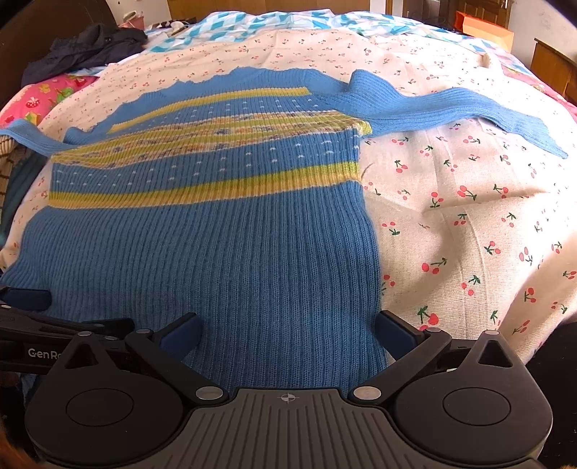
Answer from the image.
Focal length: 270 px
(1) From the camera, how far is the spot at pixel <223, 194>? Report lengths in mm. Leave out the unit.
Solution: 200
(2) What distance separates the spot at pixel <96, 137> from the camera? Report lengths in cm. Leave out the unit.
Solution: 28.0
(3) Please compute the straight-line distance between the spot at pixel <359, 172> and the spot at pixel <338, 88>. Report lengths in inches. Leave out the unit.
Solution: 6.5
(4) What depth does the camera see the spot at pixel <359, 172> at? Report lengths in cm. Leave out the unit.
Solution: 19.9
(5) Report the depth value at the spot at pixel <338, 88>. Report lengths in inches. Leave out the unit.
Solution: 11.3
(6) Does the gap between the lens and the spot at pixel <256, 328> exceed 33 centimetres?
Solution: nope
